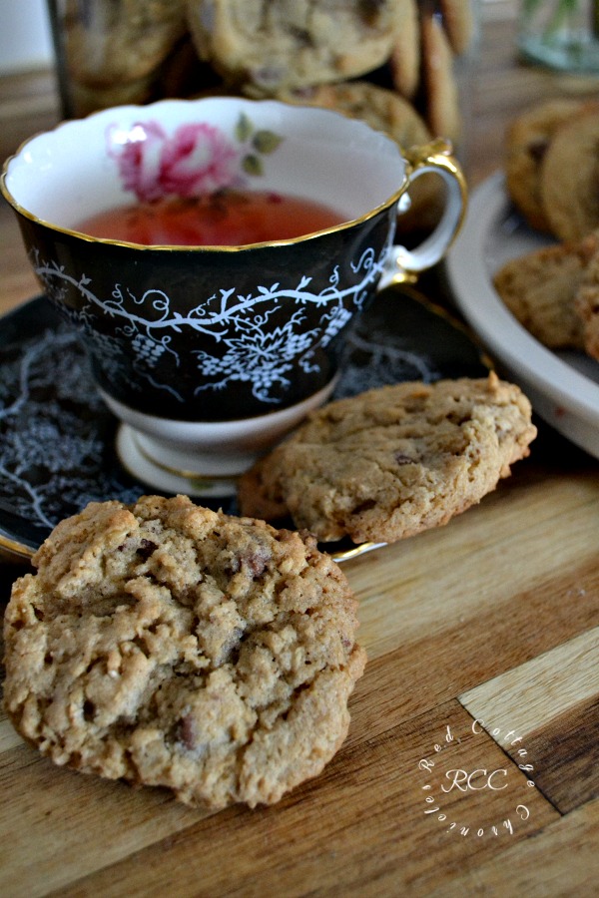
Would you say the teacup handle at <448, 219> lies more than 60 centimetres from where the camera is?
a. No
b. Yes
a.
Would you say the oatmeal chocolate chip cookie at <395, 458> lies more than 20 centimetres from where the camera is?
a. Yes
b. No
a.
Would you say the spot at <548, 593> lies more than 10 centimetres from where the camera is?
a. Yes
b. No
a.
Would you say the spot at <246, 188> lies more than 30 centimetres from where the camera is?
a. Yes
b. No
a.
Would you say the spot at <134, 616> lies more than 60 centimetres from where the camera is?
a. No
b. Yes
a.
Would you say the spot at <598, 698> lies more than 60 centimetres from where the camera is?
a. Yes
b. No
b.
